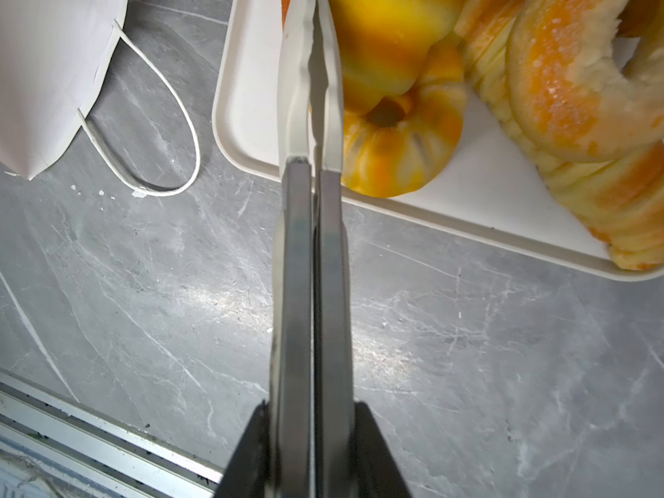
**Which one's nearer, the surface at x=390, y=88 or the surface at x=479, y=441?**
the surface at x=390, y=88

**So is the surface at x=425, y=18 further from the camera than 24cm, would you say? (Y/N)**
N

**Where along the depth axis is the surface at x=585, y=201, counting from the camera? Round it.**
20cm

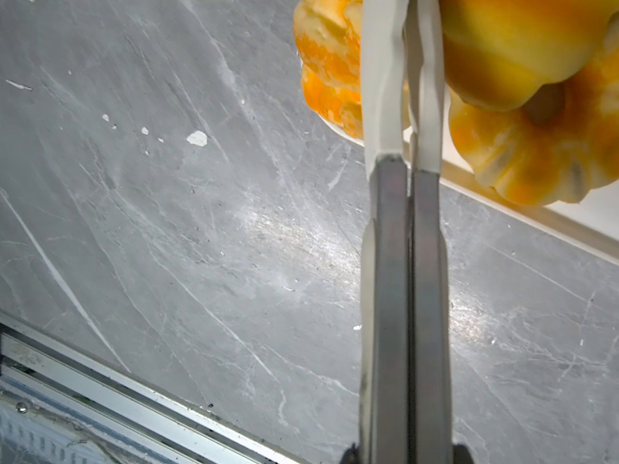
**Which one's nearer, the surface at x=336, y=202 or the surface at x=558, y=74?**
the surface at x=558, y=74

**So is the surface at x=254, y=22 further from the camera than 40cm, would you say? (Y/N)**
N

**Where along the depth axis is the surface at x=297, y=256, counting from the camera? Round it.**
24cm

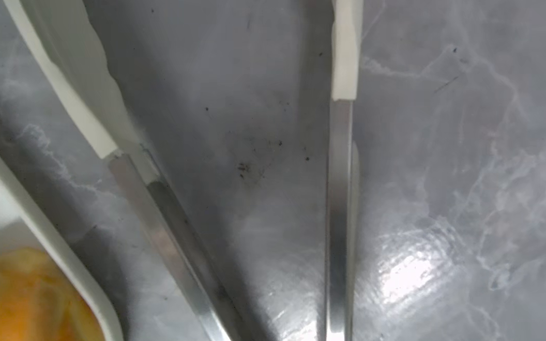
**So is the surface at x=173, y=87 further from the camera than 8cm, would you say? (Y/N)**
Y

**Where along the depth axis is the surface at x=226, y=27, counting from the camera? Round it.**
12cm

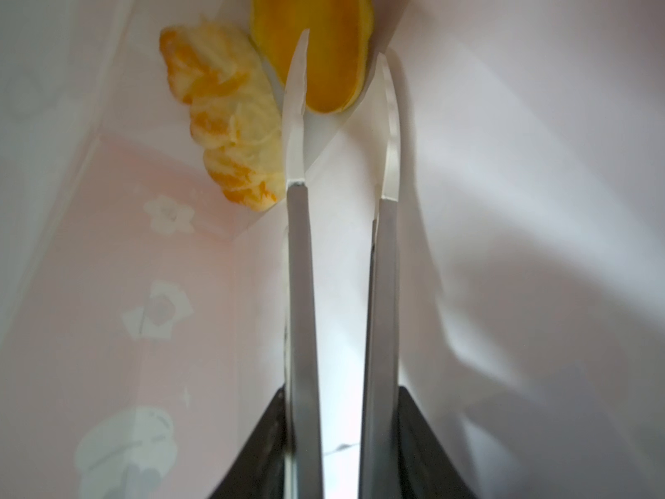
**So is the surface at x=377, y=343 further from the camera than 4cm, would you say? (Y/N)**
Y

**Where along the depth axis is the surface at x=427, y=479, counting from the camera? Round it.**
6cm

